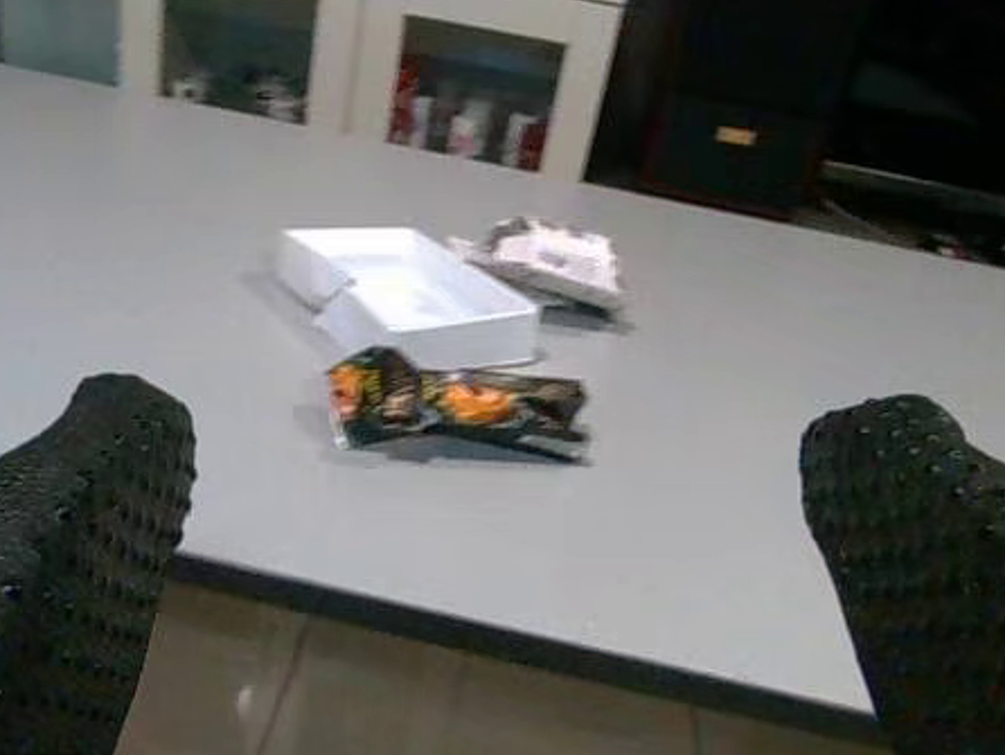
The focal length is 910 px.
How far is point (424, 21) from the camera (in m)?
1.258
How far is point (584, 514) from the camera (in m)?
0.389
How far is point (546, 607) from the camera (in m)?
0.330
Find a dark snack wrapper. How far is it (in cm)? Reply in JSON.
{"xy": [384, 395], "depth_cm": 40.2}
